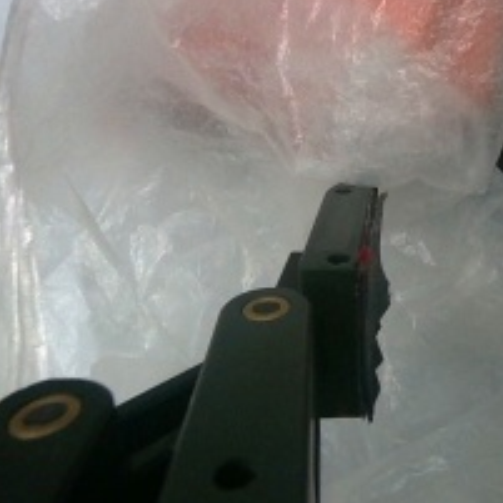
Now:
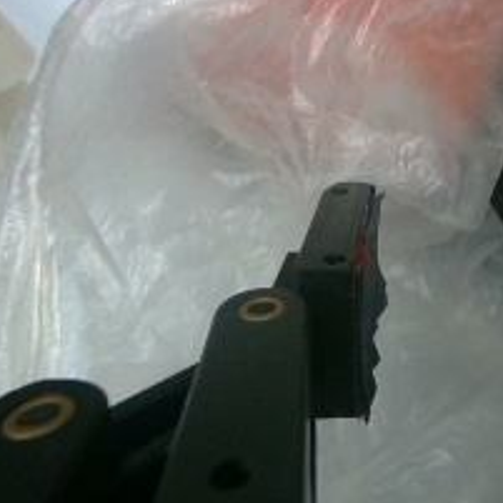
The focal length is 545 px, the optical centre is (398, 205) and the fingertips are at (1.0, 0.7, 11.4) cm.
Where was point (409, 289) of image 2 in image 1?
[410, 254]
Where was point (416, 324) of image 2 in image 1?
[419, 288]
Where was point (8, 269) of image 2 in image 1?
out of view
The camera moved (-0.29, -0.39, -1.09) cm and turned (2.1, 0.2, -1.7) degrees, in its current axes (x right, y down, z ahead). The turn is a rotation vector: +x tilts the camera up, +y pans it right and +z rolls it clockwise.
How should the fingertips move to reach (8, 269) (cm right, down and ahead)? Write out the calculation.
In image 1: out of view, so can't triangulate
Estimated depth ≈ 15.4 cm
Right of the camera = (x − centre x) × depth / focal length = (8 − 398) × 15.4 / 545 = -11.0 cm
Down from the camera = (y − centre y) × depth / focal length = (269 − 205) × 15.4 / 545 = 1.8 cm
From the fingertips = (right, down, depth) − fingertips = (-11.0, 1.8, 15.4) − (1.0, 0.7, 11.4) = (-12.0, 1.1, 4.0) cm
Between the fingers? no
